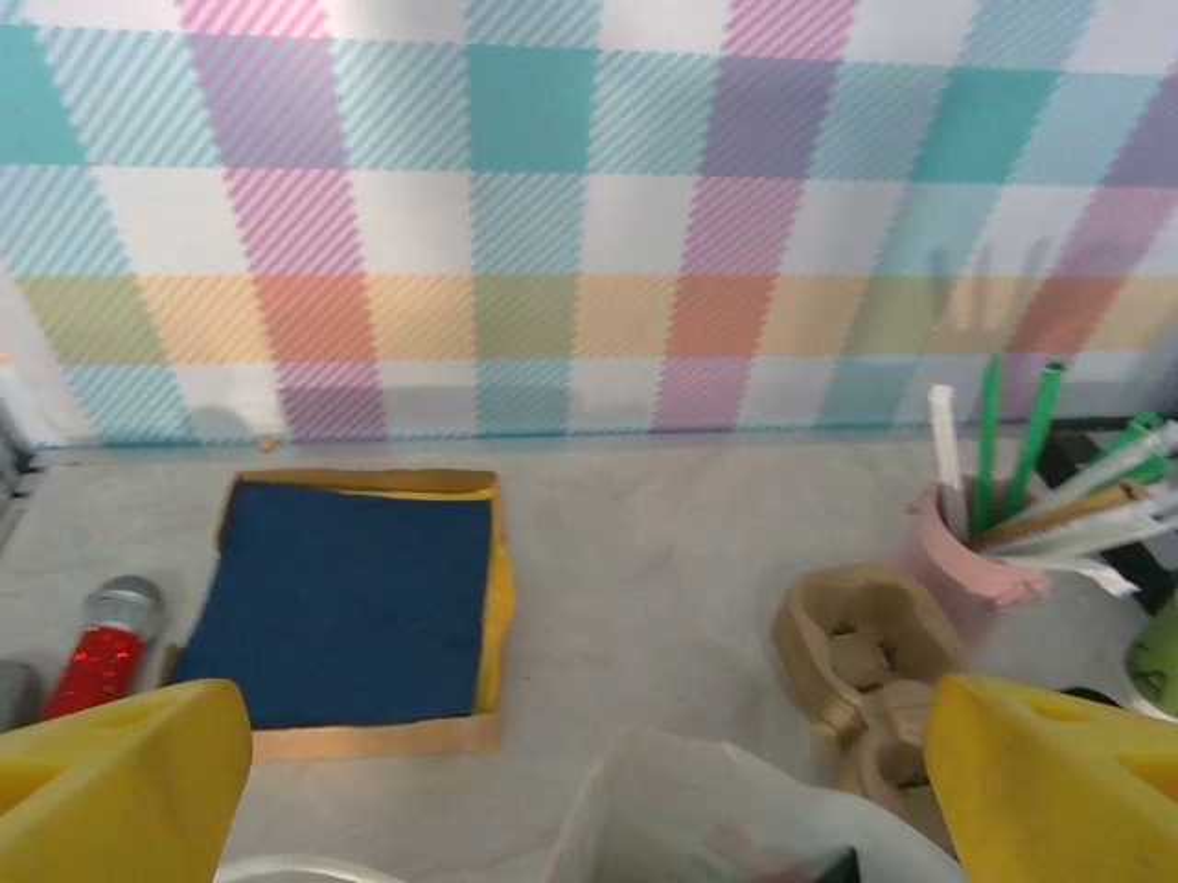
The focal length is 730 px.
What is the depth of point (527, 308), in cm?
62.5
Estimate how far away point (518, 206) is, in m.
0.560
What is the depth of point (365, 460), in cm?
68.7
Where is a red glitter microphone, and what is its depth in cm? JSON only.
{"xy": [124, 607], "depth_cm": 48.7}
